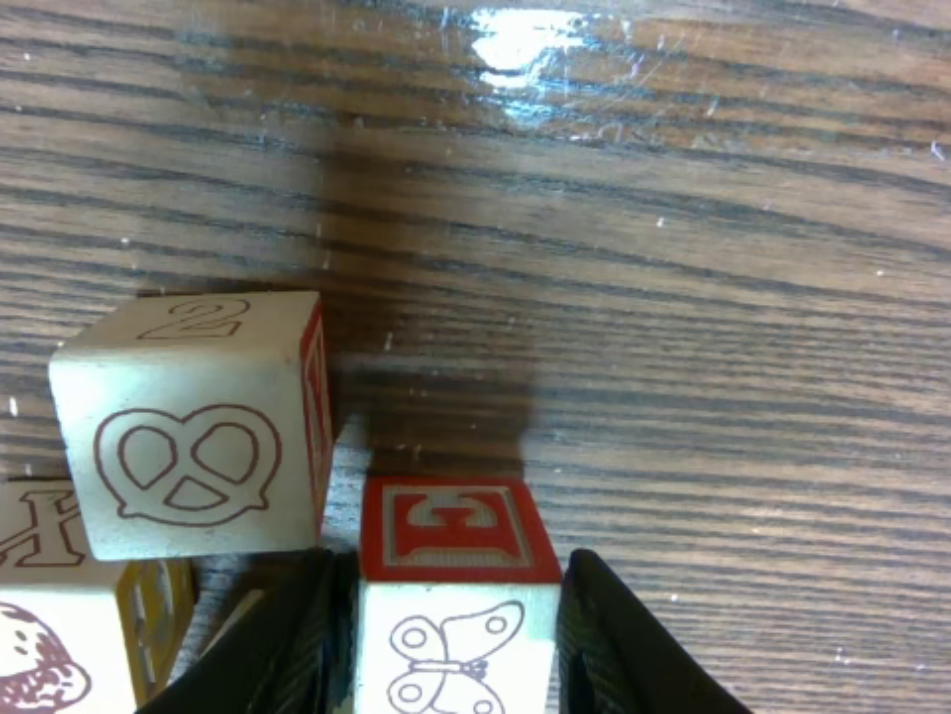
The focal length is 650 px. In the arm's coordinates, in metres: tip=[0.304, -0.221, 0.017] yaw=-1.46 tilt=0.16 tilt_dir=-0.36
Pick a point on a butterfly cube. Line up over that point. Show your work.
Butterfly cube: pixel (458, 605)
Where the gripper would land: (429, 587)
Offset right in the picture ≈ 0.002 m
Offset up in the picture ≈ 0.004 m
Picture right, in the arm's axes = (cos(yaw), sin(yaw)) = (cos(-1.46), sin(-1.46)) = (0.111, -0.994)
Picture up, in the arm's axes = (-sin(yaw), cos(yaw)) = (0.994, 0.111)
Move = offset right × picture right + offset up × picture up = 0.002 × (0.111, -0.994) + 0.004 × (0.994, 0.111) = (0.004, -0.002) m
New position = tip + move = (0.304, -0.221) + (0.004, -0.002) = (0.308, -0.223) m
Distance to move = √(0.004² + (-0.002)²) = 0.004 m
Lined up already (within 0.02 m)? 0.004 < 0.02, so yes
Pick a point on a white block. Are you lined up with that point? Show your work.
White block: pixel (226, 514)
Where the gripper would land: (429, 587)
Offset right in the picture ≈ -0.027 m
Offset up in the picture ≈ 0.016 m
Picture right, in the arm's axes = (cos(yaw), sin(yaw)) = (cos(-1.46), sin(-1.46)) = (0.111, -0.994)
Picture up, in the arm's axes = (-sin(yaw), cos(yaw)) = (0.994, 0.111)
Move = offset right × picture right + offset up × picture up = -0.027 × (0.111, -0.994) + 0.016 × (0.994, 0.111) = (0.013, 0.029) m
New position = tip + move = (0.304, -0.221) + (0.013, 0.029) = (0.317, -0.192) m
Distance to move = √(0.013² + 0.029²) = 0.032 m
Lined up (within 0.02 m)? 0.032 ≥ 0.02, so no
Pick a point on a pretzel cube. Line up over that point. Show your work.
Pretzel cube: pixel (191, 453)
Where the gripper would land: (429, 587)
Offset right in the picture ≈ -0.031 m
Offset up in the picture ≈ 0.026 m
Picture right, in the arm's axes = (cos(yaw), sin(yaw)) = (cos(-1.46), sin(-1.46)) = (0.111, -0.994)
Picture up, in the arm's axes = (-sin(yaw), cos(yaw)) = (0.994, 0.111)
Move = offset right × picture right + offset up × picture up = -0.031 × (0.111, -0.994) + 0.026 × (0.994, 0.111) = (0.022, 0.034) m
New position = tip + move = (0.304, -0.221) + (0.022, 0.034) = (0.326, -0.187) m
Distance to move = √(0.022² + 0.034²) = 0.040 m
Lined up already (within 0.02 m)? 0.040 ≥ 0.02, so no
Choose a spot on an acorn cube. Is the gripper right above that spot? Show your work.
Acorn cube: pixel (14, 639)
Where the gripper would land: (429, 587)
Offset right in the picture ≈ -0.059 m
Offset up in the picture ≈ -0.004 m
Picture right, in the arm's axes = (cos(yaw), sin(yaw)) = (cos(-1.46), sin(-1.46)) = (0.111, -0.994)
Picture up, in the arm's axes = (-sin(yaw), cos(yaw)) = (0.994, 0.111)
Move = offset right × picture right + offset up × picture up = -0.059 × (0.111, -0.994) + (-0.004) × (0.994, 0.111) = (-0.011, 0.058) m
New position = tip + move = (0.304, -0.221) + (-0.011, 0.058) = (0.293, -0.163) m
Distance to move = √((-0.011)² + 0.058²) = 0.059 m
Lined up (within 0.02 m)? 0.059 ≥ 0.02, so no
